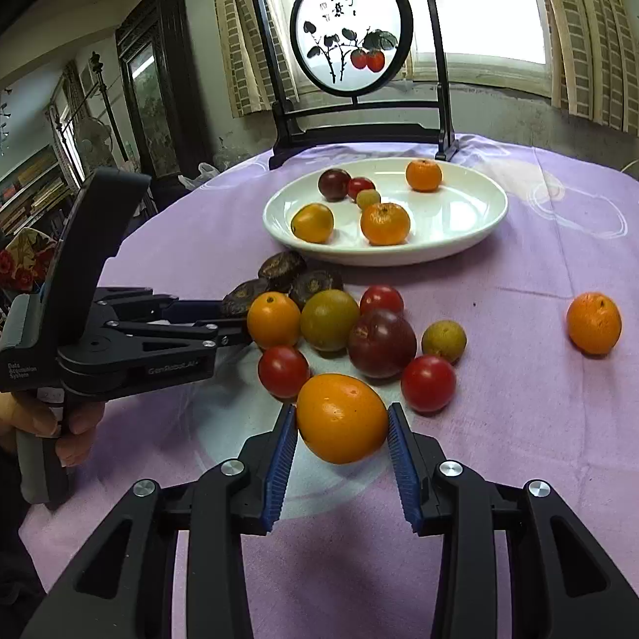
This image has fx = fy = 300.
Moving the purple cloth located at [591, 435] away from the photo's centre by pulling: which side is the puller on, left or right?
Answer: right
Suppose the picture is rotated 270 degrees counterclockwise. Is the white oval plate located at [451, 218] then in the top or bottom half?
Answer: bottom
